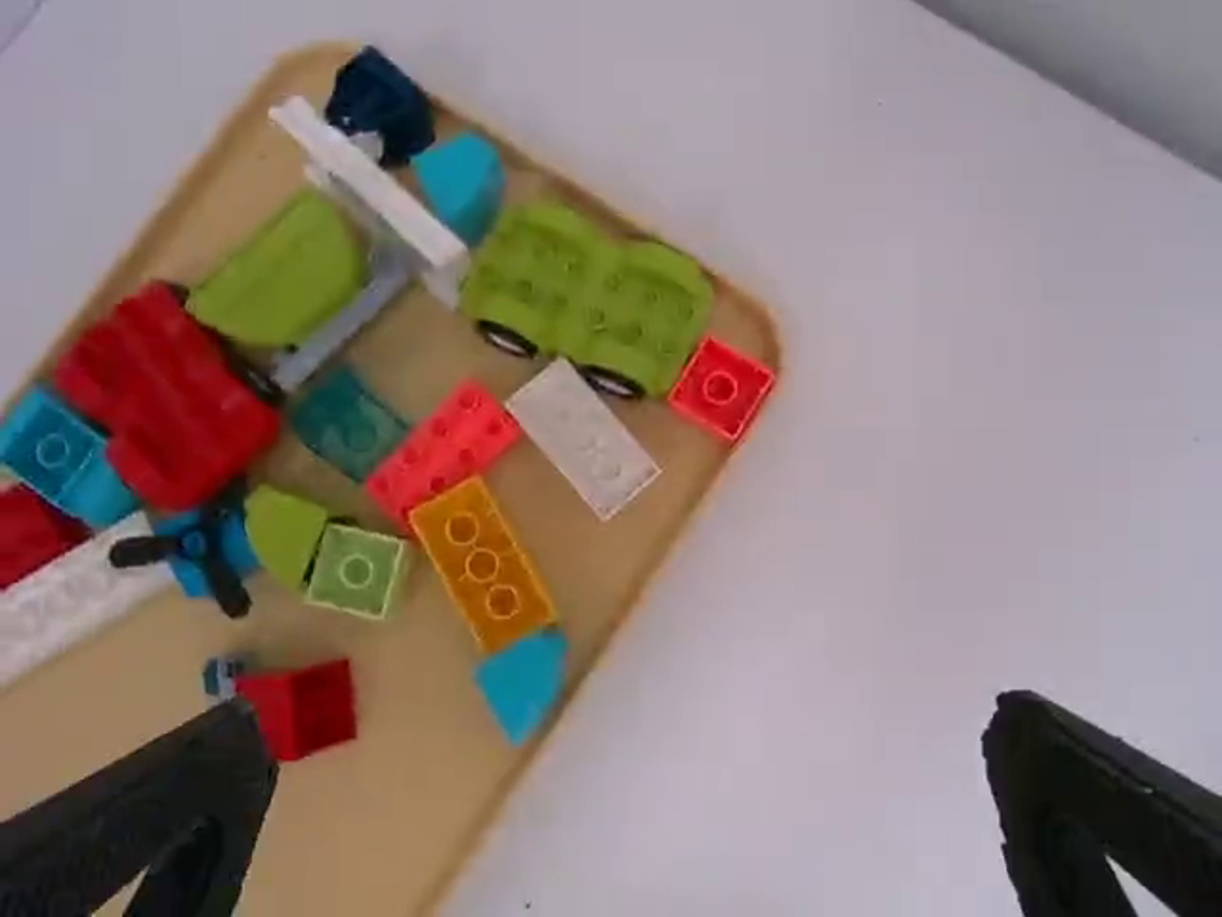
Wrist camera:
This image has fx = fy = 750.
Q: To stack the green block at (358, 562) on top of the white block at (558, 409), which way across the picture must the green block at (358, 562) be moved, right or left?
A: right
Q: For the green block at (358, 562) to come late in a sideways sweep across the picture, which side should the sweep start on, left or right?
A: right
